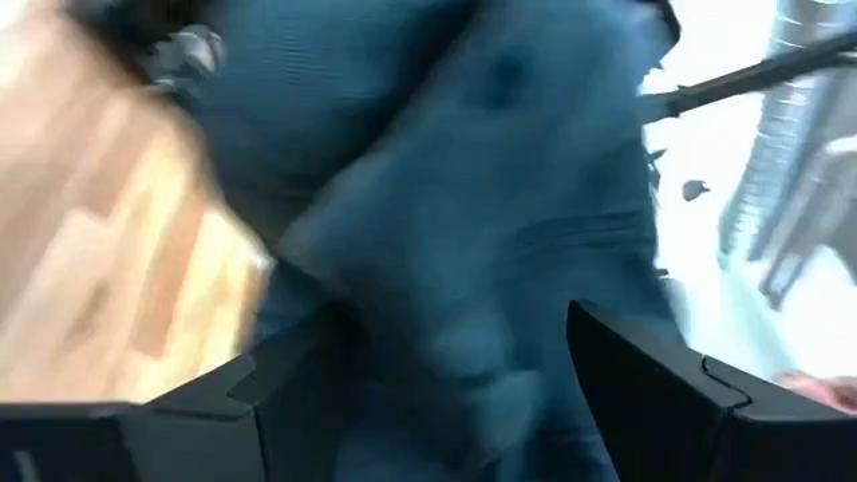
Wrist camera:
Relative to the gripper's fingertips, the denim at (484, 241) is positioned 0.1 in right, 0.9 in up and 0.1 in back.
